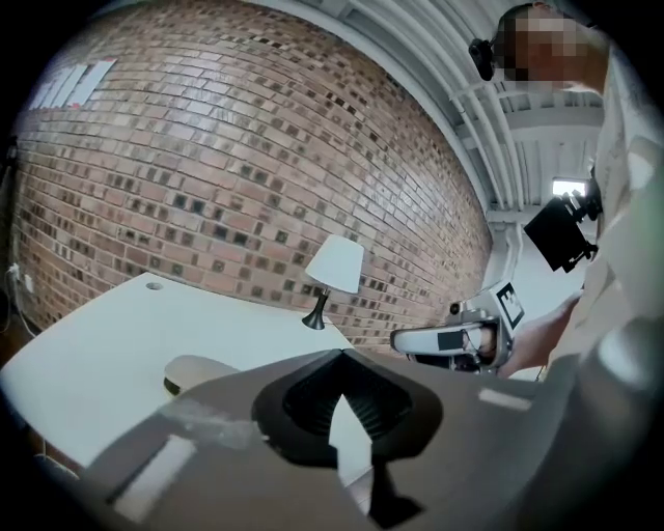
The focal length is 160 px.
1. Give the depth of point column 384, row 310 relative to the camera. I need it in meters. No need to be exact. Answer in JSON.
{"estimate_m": 0.96}
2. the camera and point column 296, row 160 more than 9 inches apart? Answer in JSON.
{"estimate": true}
